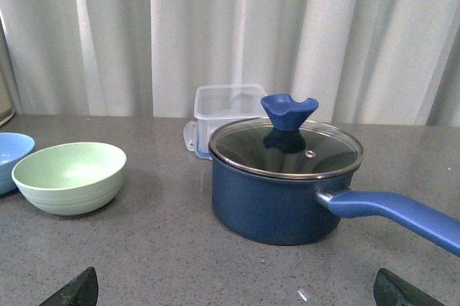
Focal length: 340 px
Robot self-check: advance 5 cm in gripper direction; still short of the pot handle at column 435, row 226? Return a boolean.
True
Determine whether the green bowl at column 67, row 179 is within 30 cm of the end-effector fingertips. Return a boolean.
False
how much do we shift the wrist sideways to center the fingers on the pot handle at column 435, row 226
A rough figure will do.
Right: 16 cm
